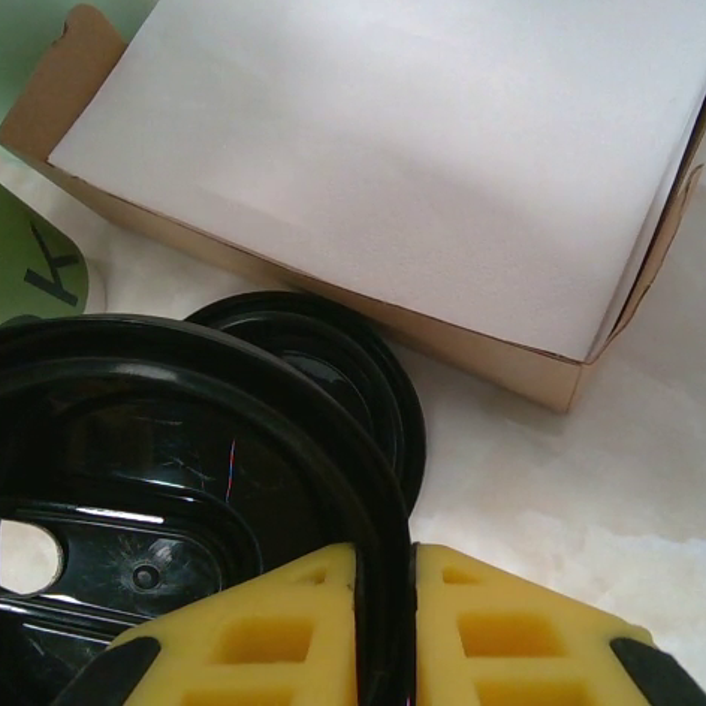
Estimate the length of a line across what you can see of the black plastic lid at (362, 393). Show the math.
Physical span ≈ 6.9 cm
Edges: (246, 293), (425, 448)
Apparent span = sqrt((425 - 246)^2 + (448 - 293)^2) = 237 px
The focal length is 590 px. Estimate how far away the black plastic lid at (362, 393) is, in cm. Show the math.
Depth = focal length * physical span / apparent span = 590 * 6.9 / 237 = 17.2 cm
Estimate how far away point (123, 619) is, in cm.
10.3
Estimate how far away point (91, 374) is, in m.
0.080
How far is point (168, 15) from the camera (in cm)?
22.3
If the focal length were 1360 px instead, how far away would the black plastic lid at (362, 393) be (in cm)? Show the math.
Depth = focal length * physical span / apparent span = 1360 * 6.9 / 237 = 39.6 cm
